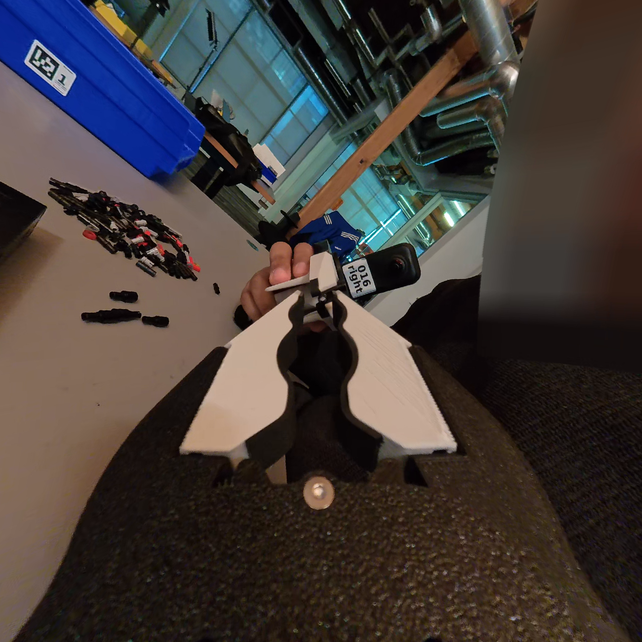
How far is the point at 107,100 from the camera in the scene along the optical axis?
340 millimetres

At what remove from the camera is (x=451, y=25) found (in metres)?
2.25

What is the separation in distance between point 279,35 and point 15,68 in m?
6.48

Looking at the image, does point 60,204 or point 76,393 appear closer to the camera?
point 76,393

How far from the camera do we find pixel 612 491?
150mm

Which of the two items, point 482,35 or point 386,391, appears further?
point 482,35

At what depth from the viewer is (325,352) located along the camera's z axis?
0.36 meters

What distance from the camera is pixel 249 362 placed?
88 millimetres

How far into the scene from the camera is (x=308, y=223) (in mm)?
2577

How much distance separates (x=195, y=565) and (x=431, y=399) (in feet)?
0.21

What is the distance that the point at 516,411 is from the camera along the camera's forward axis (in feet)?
0.66

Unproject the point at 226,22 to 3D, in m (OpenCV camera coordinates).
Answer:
(-1.702, -5.359, 4.837)

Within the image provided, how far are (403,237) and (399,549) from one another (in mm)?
4381

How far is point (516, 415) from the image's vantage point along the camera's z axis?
198 mm

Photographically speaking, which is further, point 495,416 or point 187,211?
point 187,211

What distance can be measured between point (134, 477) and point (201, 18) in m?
7.33

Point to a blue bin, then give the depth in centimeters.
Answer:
[104, 87], 33.2 centimeters

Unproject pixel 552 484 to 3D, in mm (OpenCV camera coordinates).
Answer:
(141, 100, 164)

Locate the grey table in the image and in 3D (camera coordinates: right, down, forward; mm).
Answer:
[69,382], at (-119, 29, 128)
